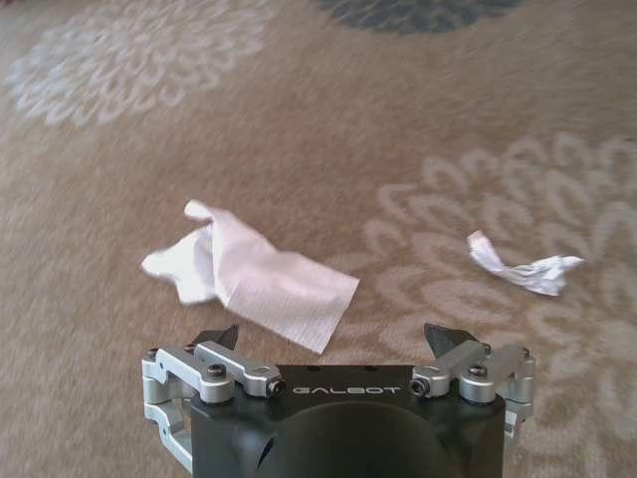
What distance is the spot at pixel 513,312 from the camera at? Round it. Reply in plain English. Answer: Maybe 31cm.
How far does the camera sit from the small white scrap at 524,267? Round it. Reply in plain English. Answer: Roughly 31cm.
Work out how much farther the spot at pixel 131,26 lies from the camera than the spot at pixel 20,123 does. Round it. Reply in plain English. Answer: 13cm behind.
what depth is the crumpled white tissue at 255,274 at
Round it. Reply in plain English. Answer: The depth is 33cm.
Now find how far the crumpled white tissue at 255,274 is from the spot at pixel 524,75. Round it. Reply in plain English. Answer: Looks like 40cm.
